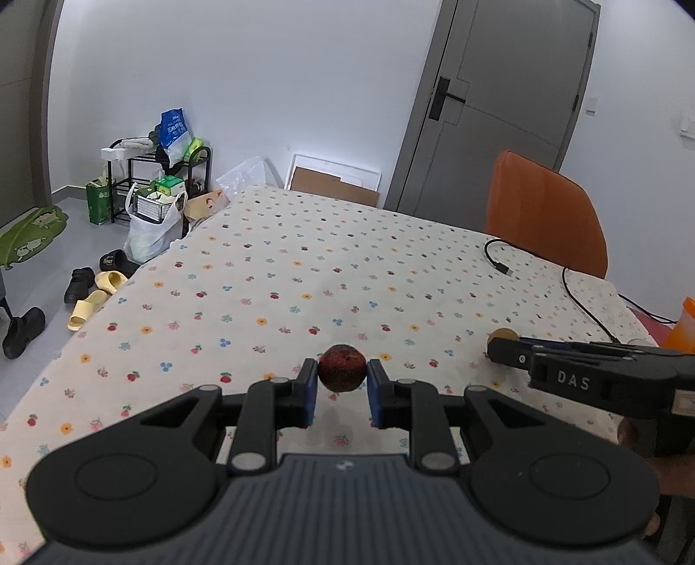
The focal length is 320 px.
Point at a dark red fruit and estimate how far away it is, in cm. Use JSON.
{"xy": [341, 365], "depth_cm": 15.0}
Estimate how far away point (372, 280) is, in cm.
30.2
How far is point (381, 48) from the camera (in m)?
1.244
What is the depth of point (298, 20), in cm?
118.1
